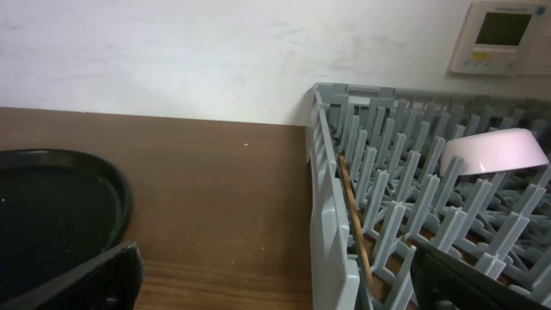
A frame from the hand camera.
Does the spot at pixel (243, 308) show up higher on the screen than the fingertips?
No
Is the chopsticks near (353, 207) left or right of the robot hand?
right
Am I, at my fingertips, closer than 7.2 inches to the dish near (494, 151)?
No
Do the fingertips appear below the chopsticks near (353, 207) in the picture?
Yes
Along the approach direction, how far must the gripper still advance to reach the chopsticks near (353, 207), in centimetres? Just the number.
22.0
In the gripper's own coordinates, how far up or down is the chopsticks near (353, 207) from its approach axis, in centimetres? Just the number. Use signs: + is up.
-13.4
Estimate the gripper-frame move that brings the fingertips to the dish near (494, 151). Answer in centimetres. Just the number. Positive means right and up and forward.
(26.4, -6.3, 23.4)
